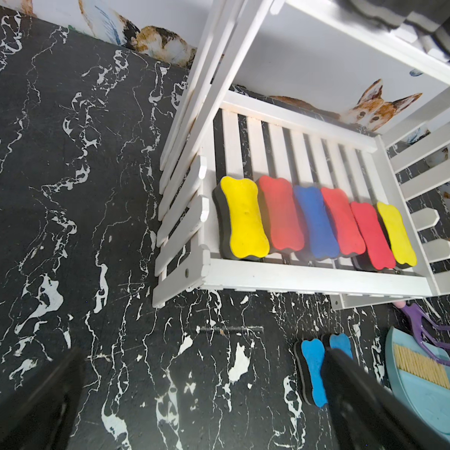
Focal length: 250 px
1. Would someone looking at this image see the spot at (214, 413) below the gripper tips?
Yes.
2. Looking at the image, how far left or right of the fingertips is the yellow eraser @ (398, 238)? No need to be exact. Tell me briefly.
Maybe 22 centimetres right.
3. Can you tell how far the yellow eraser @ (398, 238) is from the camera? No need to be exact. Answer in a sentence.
The depth is 28 centimetres.
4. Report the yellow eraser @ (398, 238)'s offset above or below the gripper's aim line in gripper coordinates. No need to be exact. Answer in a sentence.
Go 6 centimetres down.
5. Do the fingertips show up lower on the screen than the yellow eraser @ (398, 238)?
Yes.
